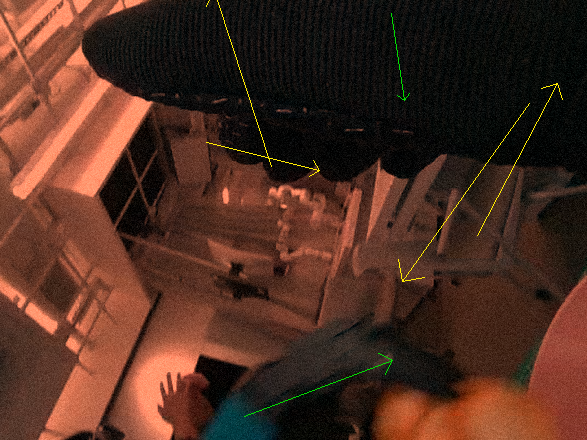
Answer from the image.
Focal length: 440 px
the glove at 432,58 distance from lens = 83 mm
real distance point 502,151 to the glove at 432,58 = 24 mm
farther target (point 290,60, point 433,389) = point 433,389
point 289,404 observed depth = 185 mm
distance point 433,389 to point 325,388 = 43 mm
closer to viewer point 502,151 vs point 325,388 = point 502,151
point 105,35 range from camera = 93 mm
